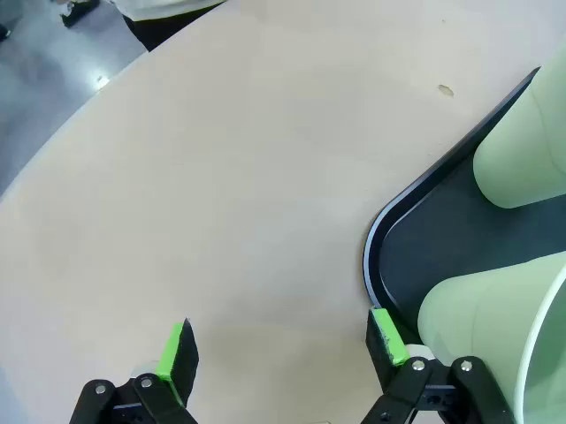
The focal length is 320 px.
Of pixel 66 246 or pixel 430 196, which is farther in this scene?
pixel 66 246

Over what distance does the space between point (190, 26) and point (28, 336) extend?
390mm

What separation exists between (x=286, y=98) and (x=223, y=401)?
0.861 feet

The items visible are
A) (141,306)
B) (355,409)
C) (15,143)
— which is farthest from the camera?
(15,143)

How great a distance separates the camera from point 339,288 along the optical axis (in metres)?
0.235

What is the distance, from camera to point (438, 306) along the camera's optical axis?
183 mm

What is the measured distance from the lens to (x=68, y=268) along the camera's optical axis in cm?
26.5

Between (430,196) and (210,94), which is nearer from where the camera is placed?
(430,196)

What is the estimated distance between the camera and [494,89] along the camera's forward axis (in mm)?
250

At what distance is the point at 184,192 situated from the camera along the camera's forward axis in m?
0.264

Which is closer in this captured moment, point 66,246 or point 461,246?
point 461,246

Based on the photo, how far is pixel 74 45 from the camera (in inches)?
57.02

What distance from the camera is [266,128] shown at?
26.6cm

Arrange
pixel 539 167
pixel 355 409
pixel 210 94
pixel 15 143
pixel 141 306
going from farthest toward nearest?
pixel 15 143
pixel 210 94
pixel 141 306
pixel 355 409
pixel 539 167

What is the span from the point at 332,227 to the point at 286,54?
0.556 feet

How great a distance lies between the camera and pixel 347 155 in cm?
25.4

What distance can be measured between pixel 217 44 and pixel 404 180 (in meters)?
0.225

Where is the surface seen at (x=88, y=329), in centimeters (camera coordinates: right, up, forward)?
(-18.3, -10.7, 25.1)

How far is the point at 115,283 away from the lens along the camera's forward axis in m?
0.256

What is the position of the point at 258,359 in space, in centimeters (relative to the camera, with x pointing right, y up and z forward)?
(-1.9, -11.1, 23.2)

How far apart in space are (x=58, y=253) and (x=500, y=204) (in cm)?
41.1

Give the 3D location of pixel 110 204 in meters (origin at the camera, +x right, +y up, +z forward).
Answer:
(-0.161, 0.010, 0.271)

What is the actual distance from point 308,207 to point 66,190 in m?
0.247
